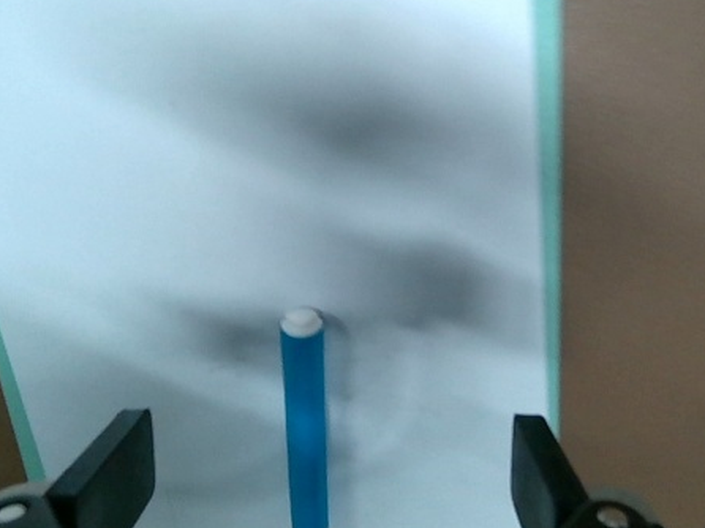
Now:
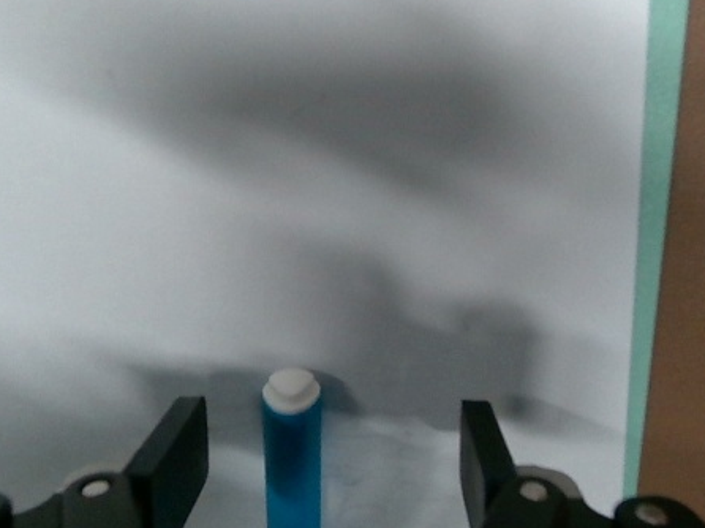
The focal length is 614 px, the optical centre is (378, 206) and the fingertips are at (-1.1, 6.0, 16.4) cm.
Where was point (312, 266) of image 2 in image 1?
[309, 224]
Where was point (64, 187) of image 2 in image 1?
[131, 178]
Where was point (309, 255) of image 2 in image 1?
[306, 214]
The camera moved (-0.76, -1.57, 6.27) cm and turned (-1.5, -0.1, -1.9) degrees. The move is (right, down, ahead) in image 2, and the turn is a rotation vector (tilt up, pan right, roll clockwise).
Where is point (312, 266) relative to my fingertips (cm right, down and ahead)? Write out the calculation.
Match in image 1: (309, 224)
Lens distortion: small
Without the rotation = (309, 224) rotated by (1.5, 0.1, 1.9) degrees = (310, 206)
Parallax in y = 206 − 266 = -60 px
Pixels from centre = 206 − 206 = 0 px
Depth = (focal length × move down − pixels from centre × move ahead) ÷ parallax = (614 × (-1.57) − 0 × 6.27) ÷ (-60) = (-963.98 − 0) ÷ (-60) = -963.98 ÷ (-60) = 16.1 cm
Right of the camera = (x − centre x) × depth ÷ focal length = (312 − 378) × 16.1 ÷ 614 = -1.7 cm
Down from the camera = (y − centre y) × depth ÷ focal length = (266 − 206) × 16.1 ÷ 614 = 1.6 cm
Offset = (right, down, depth) − fingertips = (-1.7, 1.6, 16.1) − (-1.1, 6.0, 16.4) = (-0.6, -4.4, -0.3) cm
Is that point where the fingertips would close? no
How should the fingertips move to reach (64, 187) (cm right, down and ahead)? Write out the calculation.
Match in image 1: (131, 178)
Lens distortion: small
Without the rotation = (131, 178) rotated by (1.5, 0.1, 1.9) degrees = (133, 154)
Parallax in x = 133 − 64 = 69 px
Pixels from centre = 133 − 378 = -245 px
Depth = (focal length × move right − pixels from centre × move ahead) ÷ parallax = (614 × (-0.76) − (-245) × 6.27) ÷ 69 = (-466.64 − (-1536.15)) ÷ 69 = 1069.51 ÷ 69 = 15.5 cm
Right of the camera = (x − centre x) × depth ÷ focal length = (64 − 378) × 15.5 ÷ 614 = -7.9 cm
Down from the camera = (y − centre y) × depth ÷ focal length = (187 − 206) × 15.5 ÷ 614 = -0.5 cm
Offset = (right, down, depth) − fingertips = (-7.9, -0.5, 15.5) − (-1.1, 6.0, 16.4) = (-6.8, -6.5, -0.9) cm
Is that point where the fingertips would close? no
